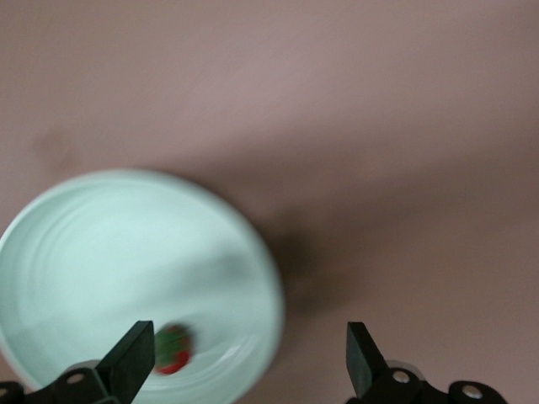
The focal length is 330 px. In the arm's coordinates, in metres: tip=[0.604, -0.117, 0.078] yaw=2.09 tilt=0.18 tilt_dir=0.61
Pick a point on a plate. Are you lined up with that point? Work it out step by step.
Plate: pixel (93, 252)
Going straight down, the gripper lands at: (255, 268)
Error right in the image ≈ -0.118 m
Error up in the image ≈ 0.012 m
Image right, in the arm's axes = (cos(yaw), sin(yaw)) = (cos(2.09), sin(2.09)) = (-0.496, 0.868)
Image up, in the arm's axes = (-sin(yaw), cos(yaw)) = (-0.868, -0.496)
Move = error right × image right + error up × image up = -0.118 × (-0.496, 0.868) + 0.012 × (-0.868, -0.496) = (0.048, -0.108) m
New position = tip + move = (0.604, -0.117) + (0.048, -0.108) = (0.652, -0.225) m
Distance to move = √(0.048² + (-0.108)²) = 0.118 m
Lined up (within 0.02 m)? 0.118 ≥ 0.02, so no
